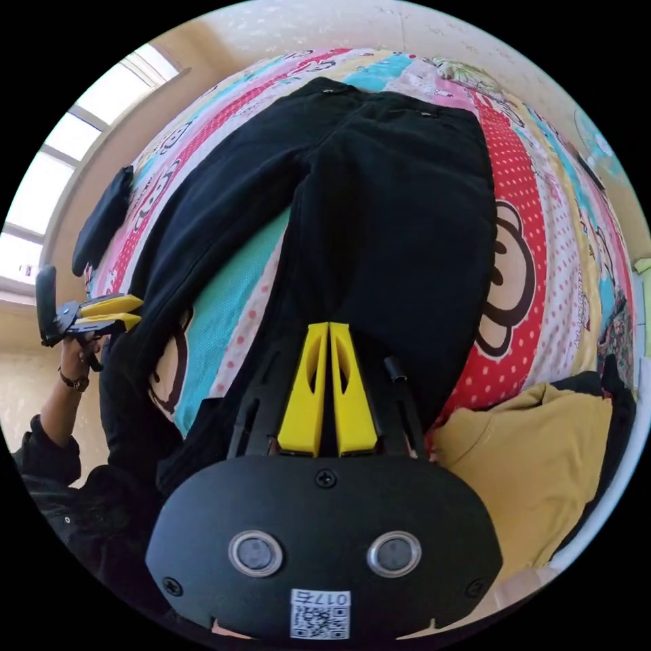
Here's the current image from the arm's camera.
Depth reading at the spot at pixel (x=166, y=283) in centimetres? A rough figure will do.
around 19 centimeters
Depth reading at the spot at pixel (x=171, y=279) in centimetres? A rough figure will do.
around 19 centimeters
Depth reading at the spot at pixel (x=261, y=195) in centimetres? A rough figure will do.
around 18 centimeters
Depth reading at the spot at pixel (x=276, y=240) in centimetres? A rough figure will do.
around 19 centimeters
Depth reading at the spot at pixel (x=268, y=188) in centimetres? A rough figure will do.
around 18 centimeters
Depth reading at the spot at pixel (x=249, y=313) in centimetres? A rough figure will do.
around 19 centimeters
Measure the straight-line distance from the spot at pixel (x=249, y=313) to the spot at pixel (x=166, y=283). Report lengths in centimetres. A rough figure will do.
around 13 centimeters
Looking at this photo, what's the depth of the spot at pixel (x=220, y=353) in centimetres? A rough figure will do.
around 19 centimeters
